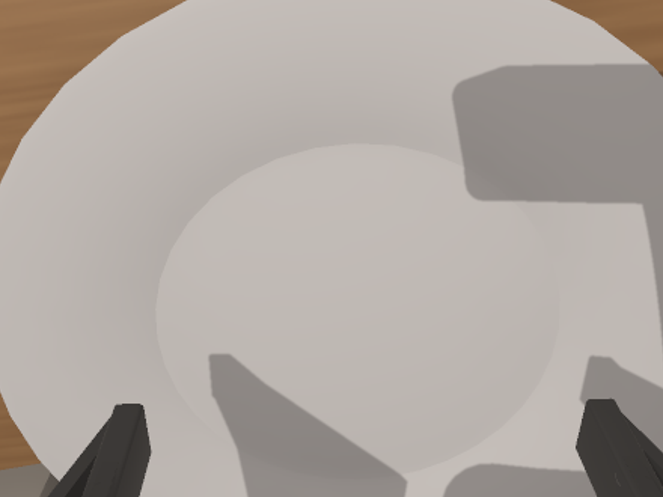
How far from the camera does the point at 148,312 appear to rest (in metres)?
0.18

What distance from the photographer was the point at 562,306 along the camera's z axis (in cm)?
18.1

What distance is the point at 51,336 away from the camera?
0.17 m

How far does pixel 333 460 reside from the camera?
0.679 ft

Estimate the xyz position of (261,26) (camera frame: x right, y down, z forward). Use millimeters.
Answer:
(-14, -45, 137)

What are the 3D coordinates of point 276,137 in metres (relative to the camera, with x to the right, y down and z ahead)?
(-0.013, -0.025, 0.156)

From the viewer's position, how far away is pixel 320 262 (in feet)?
0.57

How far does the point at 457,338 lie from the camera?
0.19m

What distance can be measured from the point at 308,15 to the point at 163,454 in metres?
0.13

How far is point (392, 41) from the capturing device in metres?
0.14

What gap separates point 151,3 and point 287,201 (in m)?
0.05

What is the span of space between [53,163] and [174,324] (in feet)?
0.18

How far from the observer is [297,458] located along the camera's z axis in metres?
0.21

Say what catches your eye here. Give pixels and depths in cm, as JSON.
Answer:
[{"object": "plate", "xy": [362, 271], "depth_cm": 17.6}]

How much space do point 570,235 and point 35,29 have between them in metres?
0.13
